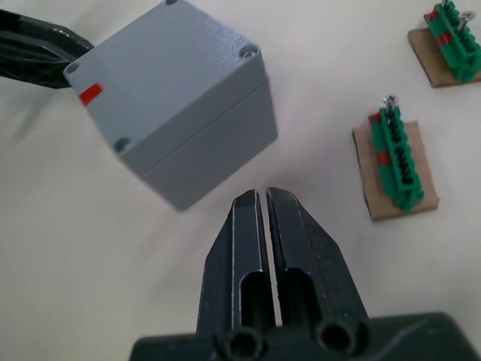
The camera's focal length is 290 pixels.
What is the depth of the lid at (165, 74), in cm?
11.9
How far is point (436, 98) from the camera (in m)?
0.15
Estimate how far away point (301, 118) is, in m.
0.16
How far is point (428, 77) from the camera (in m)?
0.16
